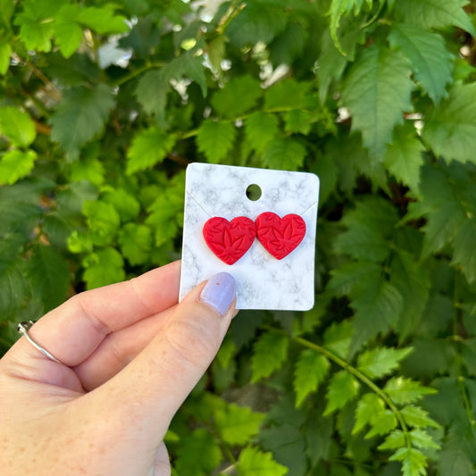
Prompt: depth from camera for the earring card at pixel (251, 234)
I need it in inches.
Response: About 9.0 inches from the camera.

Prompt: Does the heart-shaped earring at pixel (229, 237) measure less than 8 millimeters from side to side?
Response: No

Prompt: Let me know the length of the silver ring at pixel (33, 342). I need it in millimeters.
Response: I'd put the silver ring at pixel (33, 342) at 21 millimeters.

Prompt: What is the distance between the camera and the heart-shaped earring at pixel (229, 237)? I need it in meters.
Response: That's 0.225 meters.

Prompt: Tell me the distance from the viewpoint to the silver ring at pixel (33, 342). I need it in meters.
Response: Estimated at 0.234 meters.

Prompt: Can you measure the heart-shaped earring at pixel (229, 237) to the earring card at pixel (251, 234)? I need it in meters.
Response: Approximately 0.009 meters.

